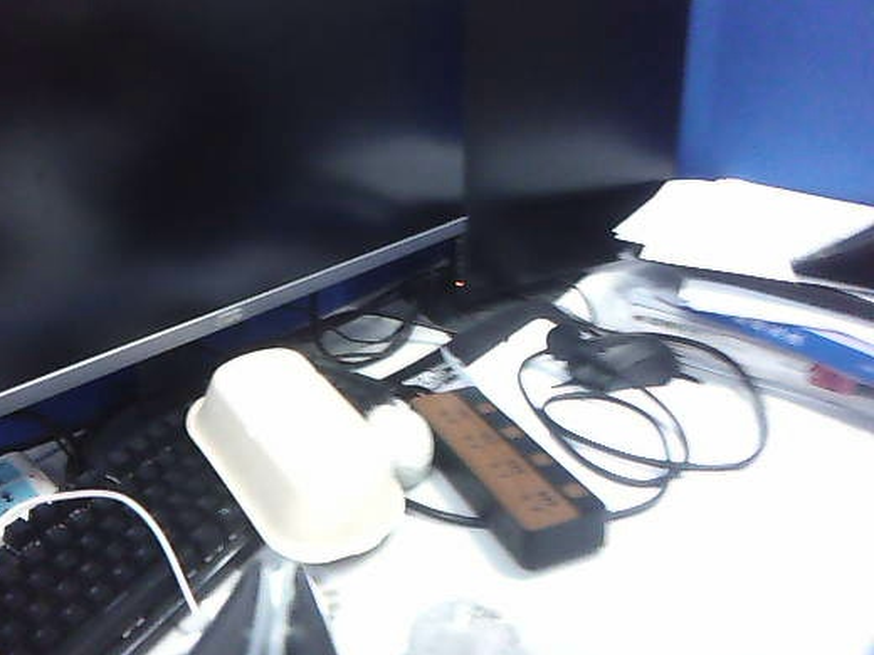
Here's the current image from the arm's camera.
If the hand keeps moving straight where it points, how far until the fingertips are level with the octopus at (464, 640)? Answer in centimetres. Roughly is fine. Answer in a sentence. Looking down the gripper's axis, the fingertips are behind the octopus at (464, 640) by 20 centimetres.
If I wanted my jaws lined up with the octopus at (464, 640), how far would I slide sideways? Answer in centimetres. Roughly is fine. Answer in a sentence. The horizontal offset in the image from the tool tip to the octopus at (464, 640) is 7 centimetres right.
